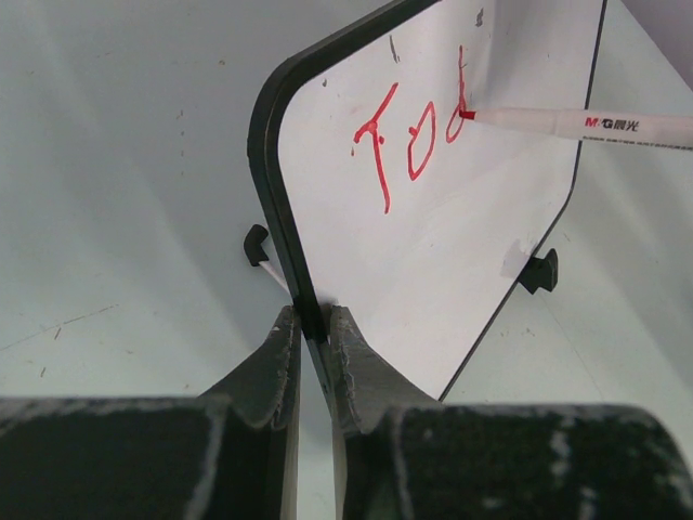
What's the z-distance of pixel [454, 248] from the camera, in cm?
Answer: 22.3 centimeters
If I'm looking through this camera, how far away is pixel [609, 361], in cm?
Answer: 36.7 centimeters
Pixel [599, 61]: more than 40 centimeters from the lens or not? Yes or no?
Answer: Yes
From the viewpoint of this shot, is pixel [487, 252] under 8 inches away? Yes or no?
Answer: No
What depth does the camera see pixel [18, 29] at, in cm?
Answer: 28.1 centimeters
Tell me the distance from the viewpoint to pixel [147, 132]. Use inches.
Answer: 11.4 inches
